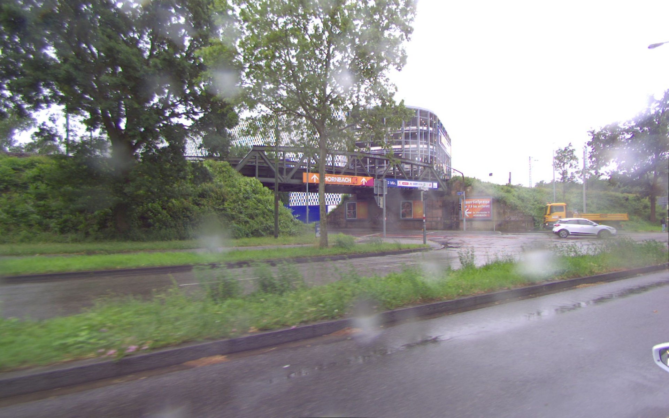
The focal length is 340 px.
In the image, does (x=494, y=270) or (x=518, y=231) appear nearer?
(x=494, y=270)

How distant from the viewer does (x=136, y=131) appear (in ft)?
50.9

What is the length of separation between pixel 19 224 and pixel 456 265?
77.2 ft

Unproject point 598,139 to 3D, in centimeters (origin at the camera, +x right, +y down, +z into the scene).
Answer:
(4513, -1200, 5924)

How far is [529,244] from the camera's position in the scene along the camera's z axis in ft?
29.9

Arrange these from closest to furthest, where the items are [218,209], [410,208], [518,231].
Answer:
[218,209] < [518,231] < [410,208]

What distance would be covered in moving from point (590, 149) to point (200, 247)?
2924 inches

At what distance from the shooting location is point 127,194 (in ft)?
62.6

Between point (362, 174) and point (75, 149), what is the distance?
27.4 meters

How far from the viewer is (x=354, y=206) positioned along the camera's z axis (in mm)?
51367

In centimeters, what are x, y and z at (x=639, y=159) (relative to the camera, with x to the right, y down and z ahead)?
(4688, -778, 5316)

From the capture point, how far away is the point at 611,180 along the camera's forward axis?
2455 inches

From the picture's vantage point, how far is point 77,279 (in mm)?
9284

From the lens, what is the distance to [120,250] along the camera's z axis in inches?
510

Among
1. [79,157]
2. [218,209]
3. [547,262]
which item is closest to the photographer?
[547,262]

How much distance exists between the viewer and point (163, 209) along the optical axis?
75.3ft

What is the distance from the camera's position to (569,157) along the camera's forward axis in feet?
167

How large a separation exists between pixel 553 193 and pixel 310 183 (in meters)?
39.3

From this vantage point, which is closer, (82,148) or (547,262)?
(547,262)

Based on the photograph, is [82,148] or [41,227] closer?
[82,148]

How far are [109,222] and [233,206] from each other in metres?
7.83

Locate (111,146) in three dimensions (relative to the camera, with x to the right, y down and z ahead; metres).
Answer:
(-13.15, -3.62, 19.97)

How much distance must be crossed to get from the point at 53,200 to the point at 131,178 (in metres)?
6.54
